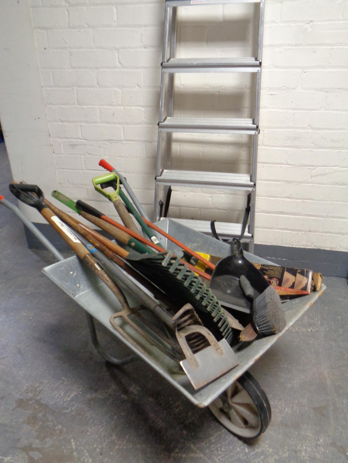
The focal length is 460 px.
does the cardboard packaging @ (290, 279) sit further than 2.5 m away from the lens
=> No
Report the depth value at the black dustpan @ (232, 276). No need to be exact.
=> Approx. 1.9 m
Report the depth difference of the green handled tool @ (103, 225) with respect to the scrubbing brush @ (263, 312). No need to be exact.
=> Approx. 0.4 m
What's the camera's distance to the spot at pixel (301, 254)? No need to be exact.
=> Approx. 2.8 m
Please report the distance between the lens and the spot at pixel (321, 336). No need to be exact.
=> Approx. 2.3 m
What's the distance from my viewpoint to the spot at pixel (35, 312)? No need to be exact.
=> Approx. 2.5 m
